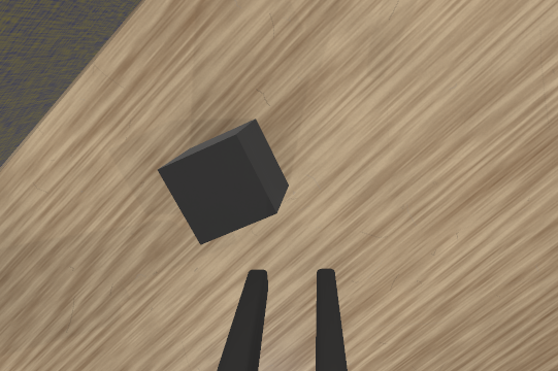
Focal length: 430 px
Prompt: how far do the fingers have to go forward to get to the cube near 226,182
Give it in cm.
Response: Approx. 2.0 cm.

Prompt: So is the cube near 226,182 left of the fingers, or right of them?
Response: I'd say left.

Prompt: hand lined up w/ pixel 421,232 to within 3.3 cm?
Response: no

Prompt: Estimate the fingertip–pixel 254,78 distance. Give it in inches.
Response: Around 3.2 in, I'd say.

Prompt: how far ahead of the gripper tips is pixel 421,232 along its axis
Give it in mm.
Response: 39 mm along the approach axis.

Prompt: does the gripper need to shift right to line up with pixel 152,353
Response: no

